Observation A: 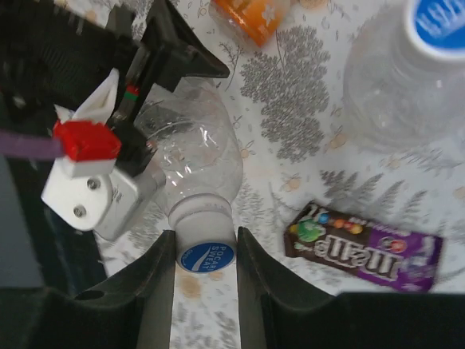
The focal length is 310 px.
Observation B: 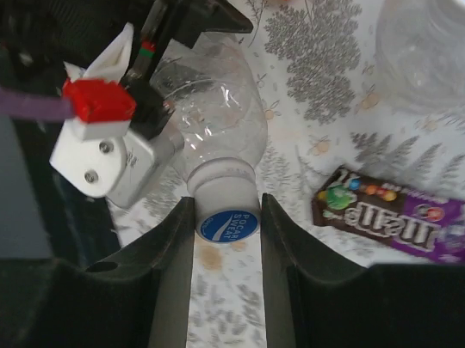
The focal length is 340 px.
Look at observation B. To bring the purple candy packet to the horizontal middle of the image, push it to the left.
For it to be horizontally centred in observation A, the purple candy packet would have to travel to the left.
